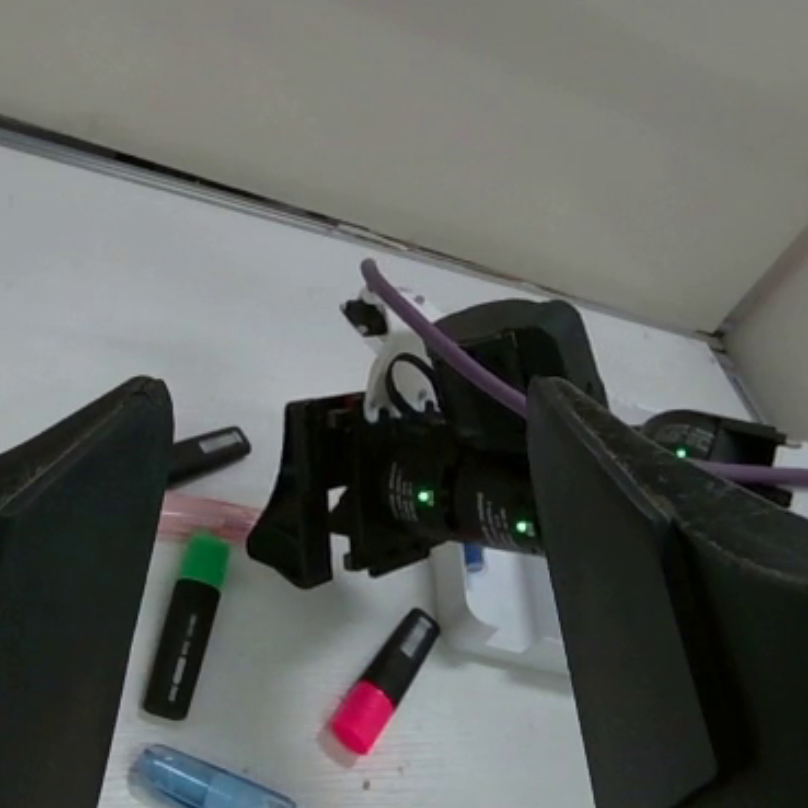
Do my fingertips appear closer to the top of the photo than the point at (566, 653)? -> Yes.
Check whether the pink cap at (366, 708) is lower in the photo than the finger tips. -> Yes.
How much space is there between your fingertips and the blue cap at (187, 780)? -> Distance is 35.4 centimeters.
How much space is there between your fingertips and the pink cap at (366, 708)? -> Distance is 39.4 centimeters.
